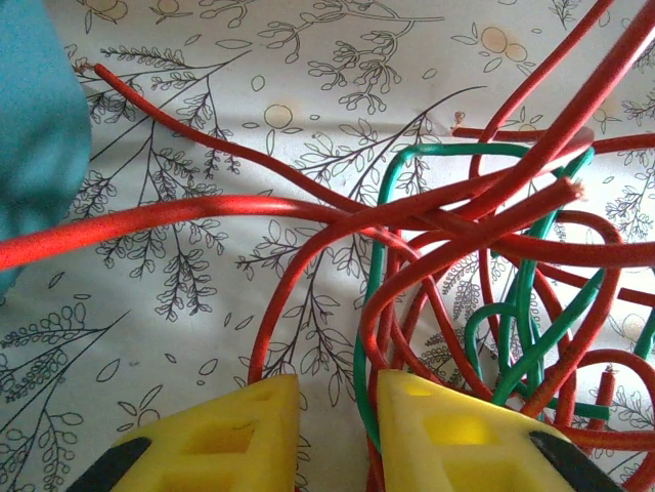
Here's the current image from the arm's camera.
Q1. How far from pixel [149, 99] is pixel [138, 439], in centimetres?
A1. 9.8 cm

Q2. Is pixel [138, 439] more than 3 cm from where the picture was taken? Return a boolean.
A2. true

Q3. Say how much deeper pixel [324, 114] sits than pixel [14, 329]. Give it in centimetres.
A3. 3.4 cm

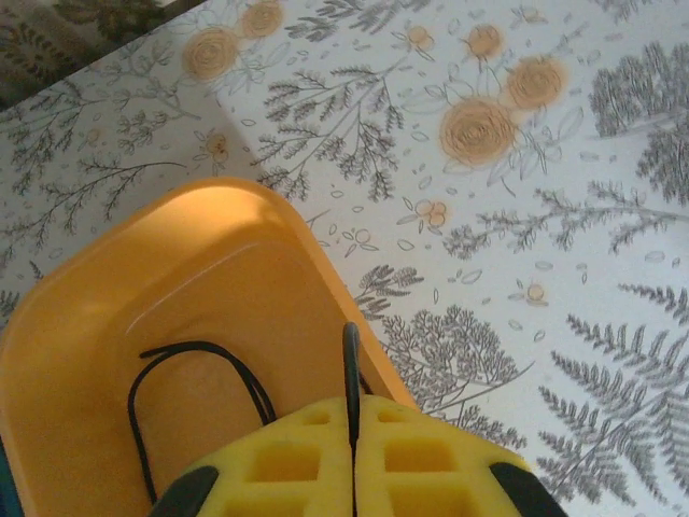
Q4. How far from pixel [349, 65] is pixel [459, 95], in centimetres?
A4. 6.9 cm

Q5. Is pixel [459, 95] more than 30 cm from where the picture was taken? Return a boolean.
A5. false

Q6. Say how much deeper pixel [153, 151] sits than pixel [520, 326]. Give it in centimetres.
A6. 6.1 cm

